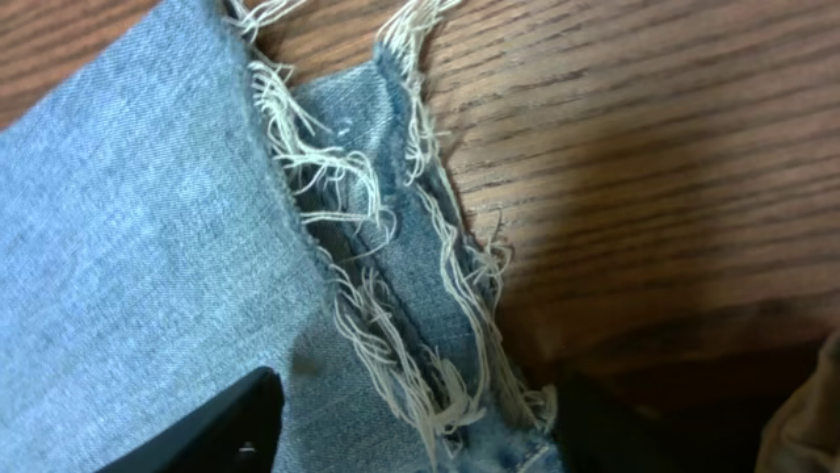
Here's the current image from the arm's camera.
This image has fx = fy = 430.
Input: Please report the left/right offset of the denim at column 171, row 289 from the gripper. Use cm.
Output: Roughly 6.9 centimeters left.
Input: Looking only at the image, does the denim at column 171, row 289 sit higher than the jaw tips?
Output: Yes.
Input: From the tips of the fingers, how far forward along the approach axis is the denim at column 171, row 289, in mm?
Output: 30 millimeters in the pointing direction.
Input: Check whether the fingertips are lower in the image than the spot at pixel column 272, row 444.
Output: No.
